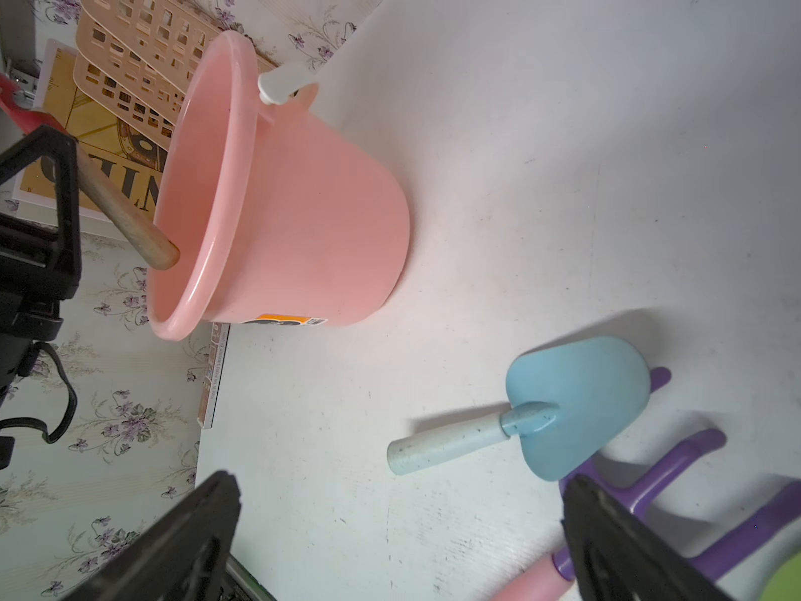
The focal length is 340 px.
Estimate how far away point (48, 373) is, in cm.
59.1
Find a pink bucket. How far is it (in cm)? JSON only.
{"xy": [284, 214], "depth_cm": 22.5}
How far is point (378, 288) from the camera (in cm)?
31.7
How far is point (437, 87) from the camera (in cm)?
34.0
